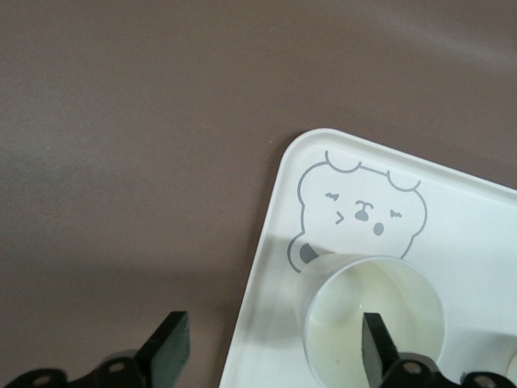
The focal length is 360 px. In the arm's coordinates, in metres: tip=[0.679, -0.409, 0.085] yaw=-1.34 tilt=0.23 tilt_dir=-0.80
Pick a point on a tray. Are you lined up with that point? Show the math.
Tray: pixel (501, 252)
Where the gripper would land: (259, 298)
Offset right in the picture ≈ 0.193 m
Offset up in the picture ≈ 0.022 m
Picture right, in the arm's axes = (cos(yaw), sin(yaw)) = (cos(-1.34), sin(-1.34)) = (0.229, -0.973)
Picture up, in the arm's axes = (-sin(yaw), cos(yaw)) = (0.973, 0.229)
Move = offset right × picture right + offset up × picture up = 0.193 × (0.229, -0.973) + 0.022 × (0.973, 0.229) = (0.066, -0.183) m
New position = tip + move = (0.679, -0.409) + (0.066, -0.183) = (0.745, -0.592) m
Length of the move = √(0.066² + (-0.183)²) = 0.195 m
Lined up (within 0.02 m)? 0.195 ≥ 0.02, so no
